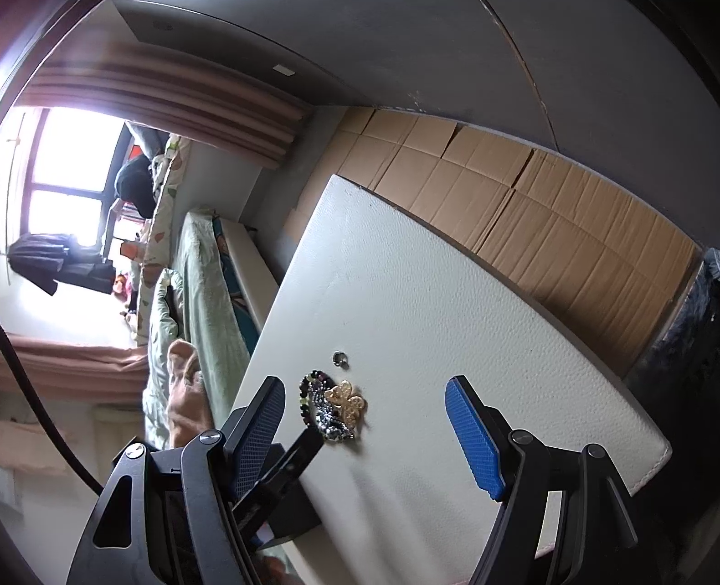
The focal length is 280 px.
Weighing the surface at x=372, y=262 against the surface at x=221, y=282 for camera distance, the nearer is the surface at x=372, y=262.
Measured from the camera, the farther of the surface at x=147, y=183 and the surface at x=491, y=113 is the surface at x=147, y=183.
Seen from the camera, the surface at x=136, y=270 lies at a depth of 1753 millimetres.
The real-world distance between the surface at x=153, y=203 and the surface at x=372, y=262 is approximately 1872 millimetres.
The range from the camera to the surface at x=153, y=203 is 1394 millimetres.
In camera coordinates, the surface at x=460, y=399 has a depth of 90 millimetres.
